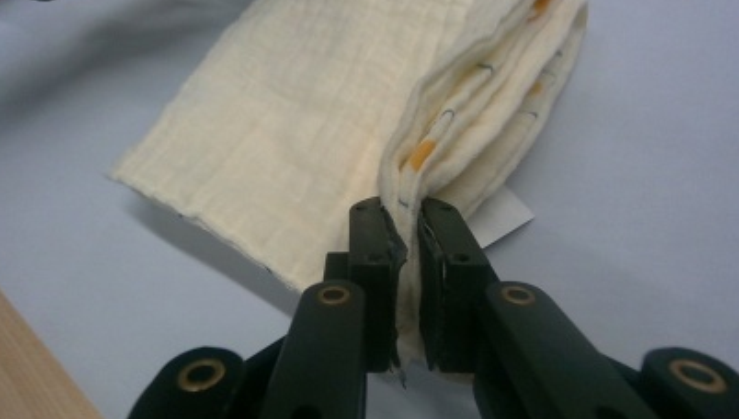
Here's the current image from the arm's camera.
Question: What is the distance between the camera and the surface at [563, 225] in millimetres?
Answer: It's about 122 mm away.

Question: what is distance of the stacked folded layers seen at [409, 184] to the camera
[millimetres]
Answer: Close to 111 mm.

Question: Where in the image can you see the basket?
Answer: No basket in view, so I can't say.

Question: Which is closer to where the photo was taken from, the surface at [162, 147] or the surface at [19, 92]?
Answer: It's the surface at [162, 147].

